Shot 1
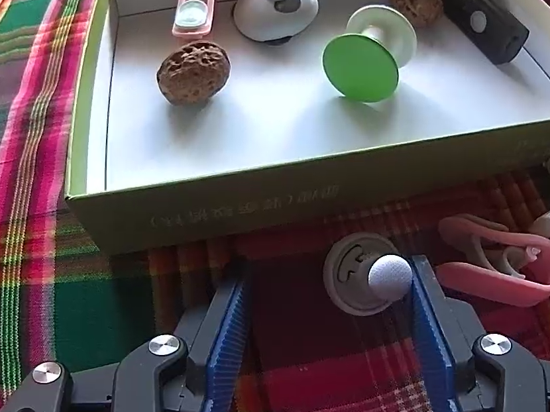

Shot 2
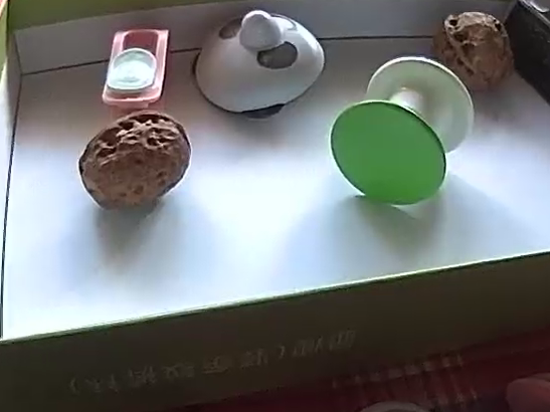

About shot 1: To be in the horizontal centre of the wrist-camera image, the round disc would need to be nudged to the left.
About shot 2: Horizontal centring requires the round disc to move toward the left.
